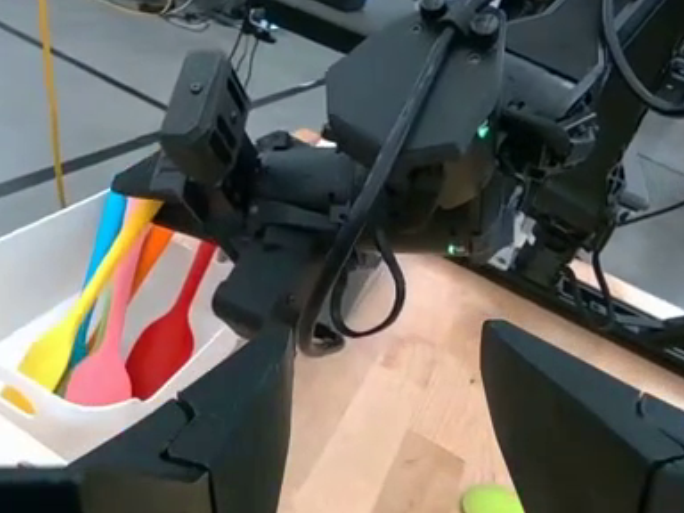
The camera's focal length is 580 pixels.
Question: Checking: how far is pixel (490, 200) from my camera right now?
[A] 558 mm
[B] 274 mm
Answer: B

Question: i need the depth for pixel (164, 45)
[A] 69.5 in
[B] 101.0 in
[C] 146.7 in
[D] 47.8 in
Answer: C

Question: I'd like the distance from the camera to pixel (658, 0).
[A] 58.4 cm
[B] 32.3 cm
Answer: B

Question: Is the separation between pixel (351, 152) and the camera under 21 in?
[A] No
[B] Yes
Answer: B

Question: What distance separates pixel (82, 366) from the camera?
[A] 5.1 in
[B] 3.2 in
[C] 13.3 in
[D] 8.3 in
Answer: C

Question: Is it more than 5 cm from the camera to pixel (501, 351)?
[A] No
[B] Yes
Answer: B

